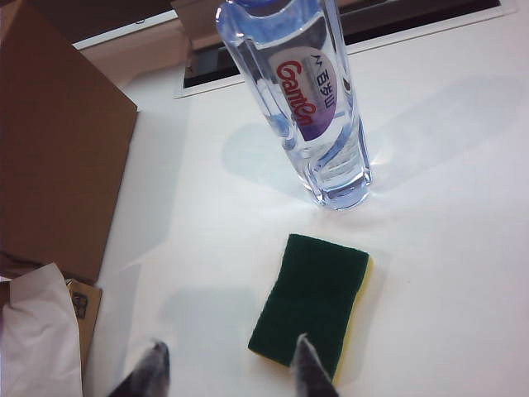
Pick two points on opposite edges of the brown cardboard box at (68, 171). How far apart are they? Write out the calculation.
Real size ≈ 24.4 cm
Edge pixels: (68, 42), (68, 276)
Apparent size = 276 - 42 = 234 px
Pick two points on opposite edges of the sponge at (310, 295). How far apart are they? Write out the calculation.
Real size ≈ 9.7 cm
Edge pixels: (290, 362), (327, 241)
Apparent size = √((327 - 290)² + (362 - 241)²) = 127 px
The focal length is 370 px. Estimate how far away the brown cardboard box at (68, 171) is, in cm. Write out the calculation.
Depth = focal length × real size / apparent size = 370 × 24.4 / 234 = 38.6 cm
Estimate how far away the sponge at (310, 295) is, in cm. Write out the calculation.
Depth = focal length × real size / apparent size = 370 × 9.7 / 127 = 28.3 cm
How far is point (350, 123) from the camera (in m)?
0.253
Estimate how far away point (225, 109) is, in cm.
45.6
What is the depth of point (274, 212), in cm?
37.3
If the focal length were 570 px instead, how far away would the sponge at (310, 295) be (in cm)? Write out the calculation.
Depth = focal length × real size / apparent size = 570 × 9.7 / 127 = 43.5 cm
